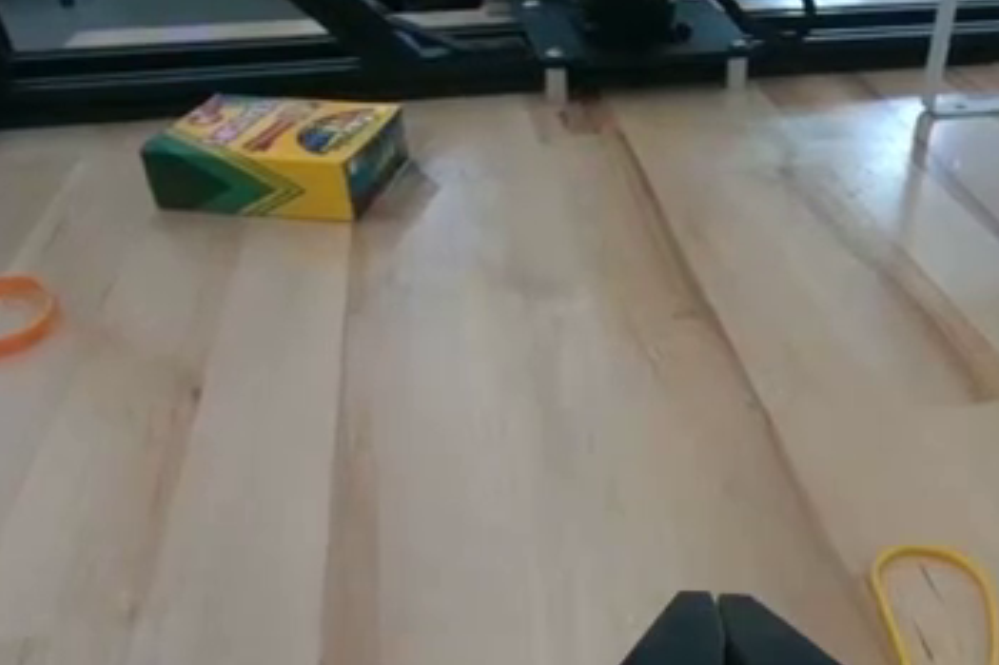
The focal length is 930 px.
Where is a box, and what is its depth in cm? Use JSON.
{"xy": [264, 155], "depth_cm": 40.1}
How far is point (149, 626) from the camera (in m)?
0.24
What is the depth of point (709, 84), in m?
0.55
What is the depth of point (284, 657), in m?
0.23
